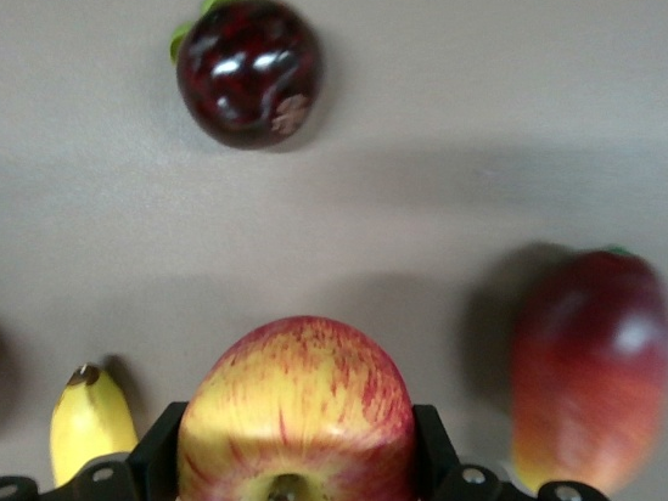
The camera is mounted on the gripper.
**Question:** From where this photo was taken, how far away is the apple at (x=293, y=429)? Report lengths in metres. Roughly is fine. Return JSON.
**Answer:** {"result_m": 0.11}

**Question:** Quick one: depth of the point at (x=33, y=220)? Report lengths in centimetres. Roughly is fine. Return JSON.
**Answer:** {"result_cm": 24}

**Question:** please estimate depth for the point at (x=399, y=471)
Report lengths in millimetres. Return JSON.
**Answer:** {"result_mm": 120}

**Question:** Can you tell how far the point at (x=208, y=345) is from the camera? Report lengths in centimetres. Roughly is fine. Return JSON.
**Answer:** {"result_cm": 25}

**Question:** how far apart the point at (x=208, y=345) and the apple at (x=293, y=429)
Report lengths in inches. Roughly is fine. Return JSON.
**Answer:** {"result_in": 6}

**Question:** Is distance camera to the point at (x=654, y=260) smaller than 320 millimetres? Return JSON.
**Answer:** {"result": true}

